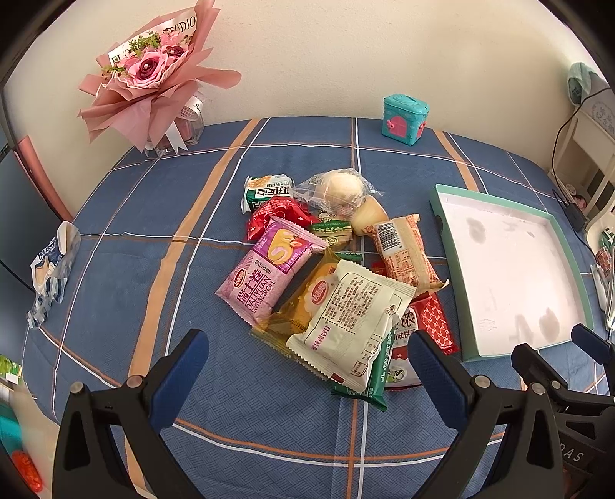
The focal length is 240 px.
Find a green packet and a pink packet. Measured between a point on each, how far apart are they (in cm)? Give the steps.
Green packet: at (374, 390), depth ≈ 14.6 cm
Pink packet: at (253, 288), depth ≈ 20.4 cm
Offset across the image ≈ 11.8 cm
Depth offset = 20.4 - 14.6 = 5.8 cm
Straight-line distance = √(offset across the image² + depth offset²) = √(11.8² + 5.8²) = 13.1 cm
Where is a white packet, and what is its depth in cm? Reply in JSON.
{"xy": [344, 335], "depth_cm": 15.2}
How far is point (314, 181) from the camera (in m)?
0.250
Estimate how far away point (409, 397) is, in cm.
17.0
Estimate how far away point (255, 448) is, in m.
0.153
